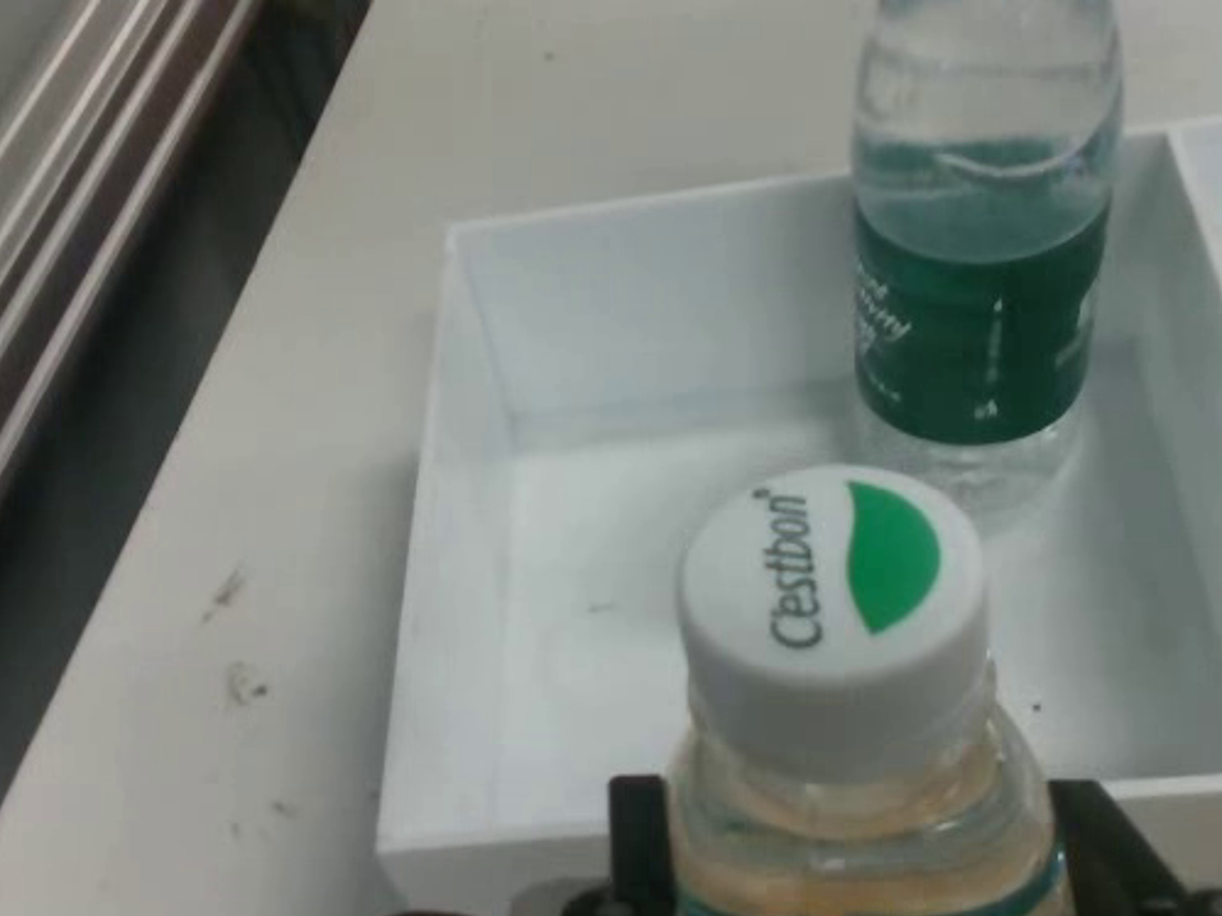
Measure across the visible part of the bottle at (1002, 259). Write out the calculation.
Actual size ≈ 5.6 cm
Opposite edges: (858, 259), (1098, 259)
Size in the image = 1098 − 858 = 240 px
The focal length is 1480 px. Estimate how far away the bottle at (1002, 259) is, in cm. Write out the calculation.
Depth = focal length × actual size / size in the image = 1480 × 5.6 / 240 = 34.5 cm
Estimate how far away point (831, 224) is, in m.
0.411
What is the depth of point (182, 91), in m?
0.772
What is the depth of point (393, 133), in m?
0.587
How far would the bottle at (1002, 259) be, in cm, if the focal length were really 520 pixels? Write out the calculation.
Depth = focal length × actual size / size in the image = 520 × 5.6 / 240 = 12.1 cm
